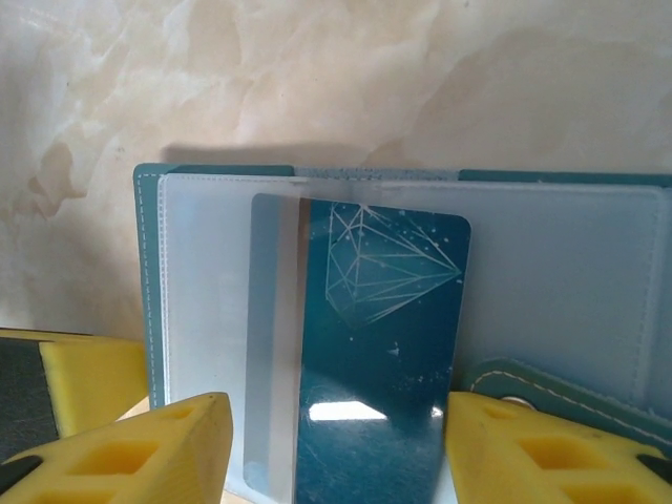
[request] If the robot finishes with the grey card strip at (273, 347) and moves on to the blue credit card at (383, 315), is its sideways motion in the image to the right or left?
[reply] right
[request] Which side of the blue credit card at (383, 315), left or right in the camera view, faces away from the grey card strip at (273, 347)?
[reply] right
